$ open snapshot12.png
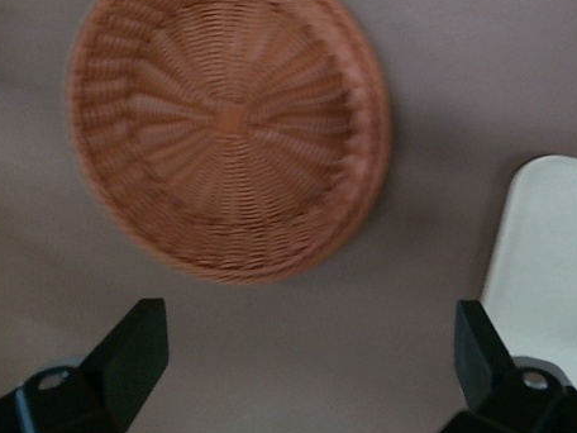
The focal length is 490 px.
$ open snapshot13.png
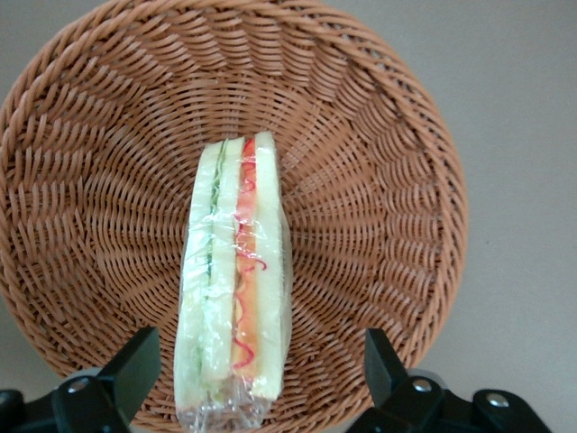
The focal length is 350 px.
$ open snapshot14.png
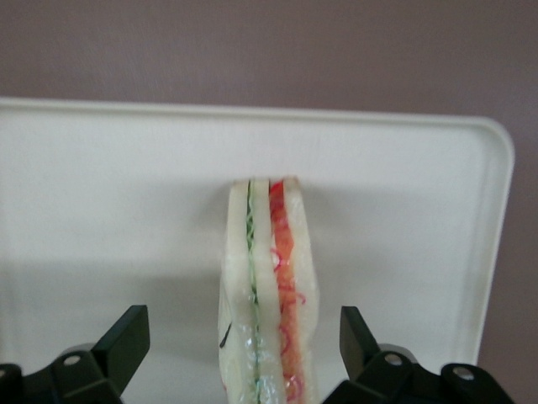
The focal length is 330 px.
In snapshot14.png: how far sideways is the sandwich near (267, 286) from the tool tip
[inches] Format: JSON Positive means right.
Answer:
{"right_in": 0.4}
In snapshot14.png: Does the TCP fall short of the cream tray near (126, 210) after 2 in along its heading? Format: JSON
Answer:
{"answer": true}
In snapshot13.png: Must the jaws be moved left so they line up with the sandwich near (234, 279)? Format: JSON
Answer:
{"answer": true}
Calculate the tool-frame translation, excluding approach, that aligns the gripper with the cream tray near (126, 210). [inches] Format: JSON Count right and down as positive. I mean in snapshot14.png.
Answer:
{"right_in": -3.4, "down_in": -1.5}
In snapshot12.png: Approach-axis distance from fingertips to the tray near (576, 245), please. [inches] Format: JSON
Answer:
{"answer_in": 10.6}
